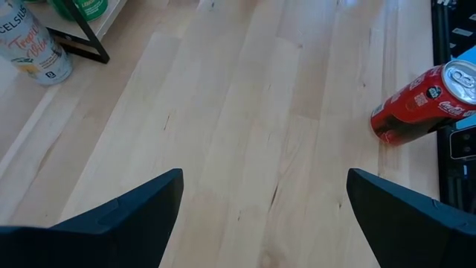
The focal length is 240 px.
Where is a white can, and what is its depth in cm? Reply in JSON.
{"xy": [30, 48], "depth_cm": 26.8}
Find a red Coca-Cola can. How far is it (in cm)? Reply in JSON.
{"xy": [435, 101], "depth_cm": 25.7}
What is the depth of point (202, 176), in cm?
30.8
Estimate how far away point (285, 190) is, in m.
0.313
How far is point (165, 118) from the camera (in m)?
0.329
